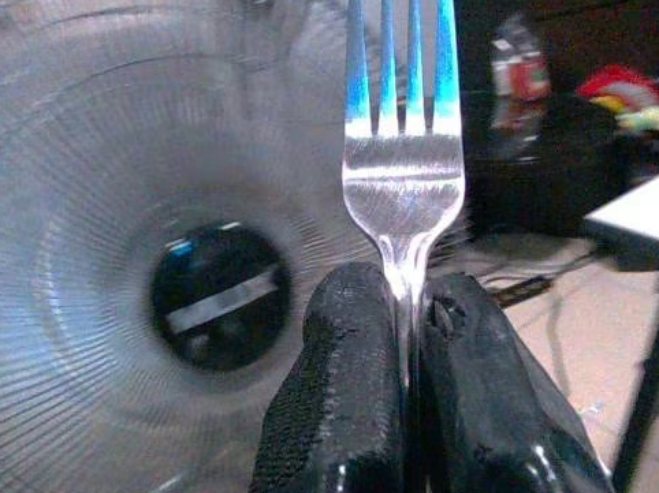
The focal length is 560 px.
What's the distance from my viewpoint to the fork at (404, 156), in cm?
approx. 11.7 centimeters

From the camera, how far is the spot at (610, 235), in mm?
approx. 495 millimeters

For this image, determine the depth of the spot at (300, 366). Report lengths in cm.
approx. 6.9 centimeters

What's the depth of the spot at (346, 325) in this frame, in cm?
approx. 7.2 centimeters

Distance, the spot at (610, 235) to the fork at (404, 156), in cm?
approx. 44.9 centimeters

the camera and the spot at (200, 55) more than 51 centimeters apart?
no

